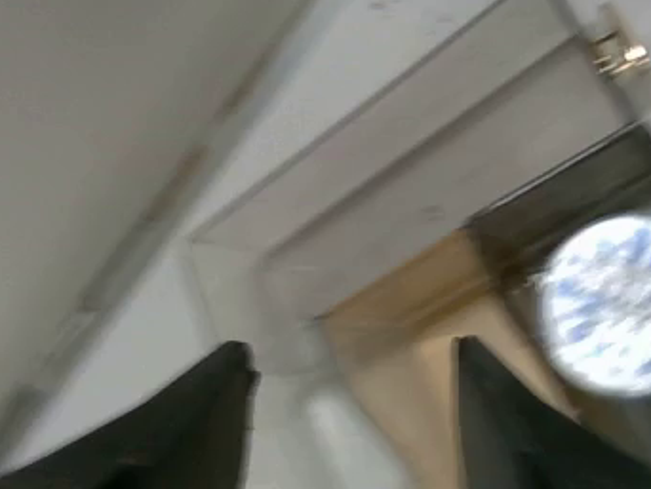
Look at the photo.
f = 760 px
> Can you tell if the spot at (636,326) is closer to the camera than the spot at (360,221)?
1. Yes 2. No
1
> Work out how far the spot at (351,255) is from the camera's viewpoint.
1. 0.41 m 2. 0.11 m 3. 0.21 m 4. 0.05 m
1
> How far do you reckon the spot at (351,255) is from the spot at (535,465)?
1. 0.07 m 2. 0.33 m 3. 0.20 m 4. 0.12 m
2
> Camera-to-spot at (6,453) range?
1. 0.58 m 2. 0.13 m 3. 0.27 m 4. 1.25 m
1
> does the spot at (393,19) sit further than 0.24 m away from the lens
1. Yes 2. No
1
